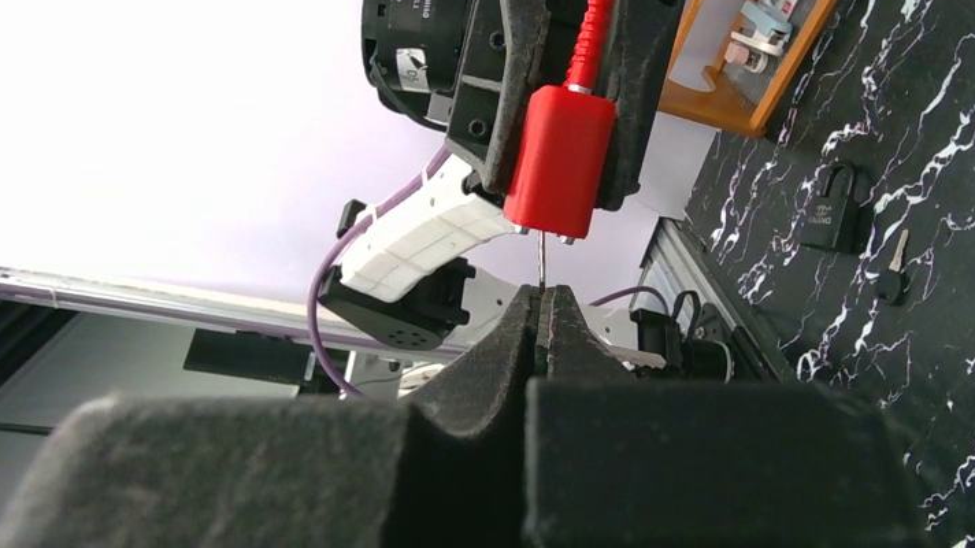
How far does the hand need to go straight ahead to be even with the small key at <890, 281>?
0.193 m more.
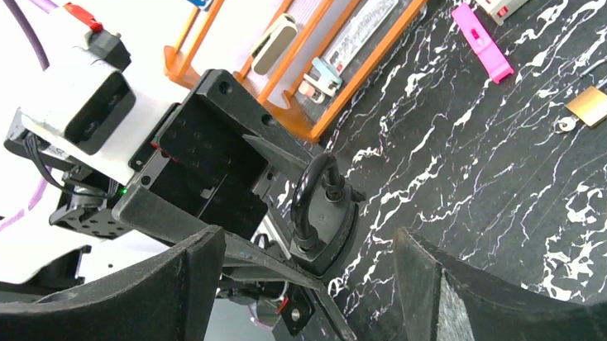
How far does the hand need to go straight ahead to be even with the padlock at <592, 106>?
0.220 m more.
